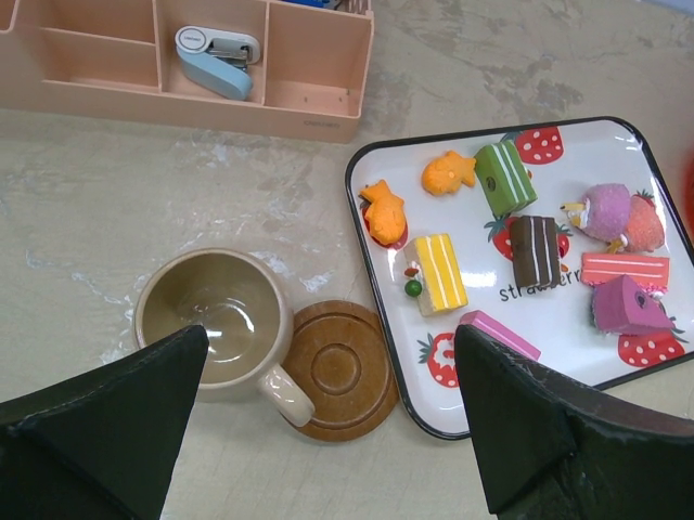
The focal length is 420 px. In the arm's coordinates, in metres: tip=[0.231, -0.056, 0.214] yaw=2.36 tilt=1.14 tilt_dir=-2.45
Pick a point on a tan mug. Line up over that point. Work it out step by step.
Tan mug: at (222, 289)
Going straight down, the gripper lands at: (289, 367)
Error right in the image ≈ -0.052 m
Error up in the image ≈ 0.054 m
Image right, in the arm's axes = (cos(yaw), sin(yaw)) = (cos(2.36), sin(2.36)) = (-0.710, 0.704)
Image up, in the arm's axes = (-sin(yaw), cos(yaw)) = (-0.704, -0.710)
Move = error right × image right + error up × image up = -0.052 × (-0.710, 0.704) + 0.054 × (-0.704, -0.710) = (-0.001, -0.075) m
New position = tip + move = (0.231, -0.056) + (-0.001, -0.075) = (0.230, -0.131) m
Length of the move = √((-0.001)² + (-0.075)²) = 0.075 m
Lined up to begin with (within 0.02 m)? 0.075 ≥ 0.02, so no
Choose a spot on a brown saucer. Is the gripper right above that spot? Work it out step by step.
Brown saucer: at (338, 362)
Going straight down, the gripper lands at: (289, 367)
Error right in the image ≈ 0.040 m
Error up in the image ≈ 0.004 m
Image right, in the arm's axes = (cos(yaw), sin(yaw)) = (cos(2.36), sin(2.36)) = (-0.710, 0.704)
Image up, in the arm's axes = (-sin(yaw), cos(yaw)) = (-0.704, -0.710)
Move = error right × image right + error up × image up = 0.040 × (-0.710, 0.704) + 0.004 × (-0.704, -0.710) = (-0.031, 0.025) m
New position = tip + move = (0.231, -0.056) + (-0.031, 0.025) = (0.200, -0.031) m
Length of the move = √((-0.031)² + 0.025²) = 0.040 m
Lined up (within 0.02 m)? 0.040 ≥ 0.02, so no
